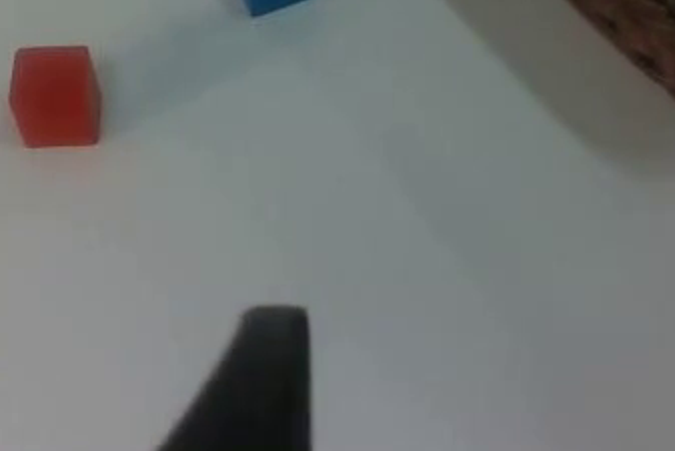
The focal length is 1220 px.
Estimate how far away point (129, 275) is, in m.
0.447
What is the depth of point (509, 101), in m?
0.495
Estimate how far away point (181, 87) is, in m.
0.503
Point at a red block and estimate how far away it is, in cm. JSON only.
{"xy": [55, 97], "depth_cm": 46.6}
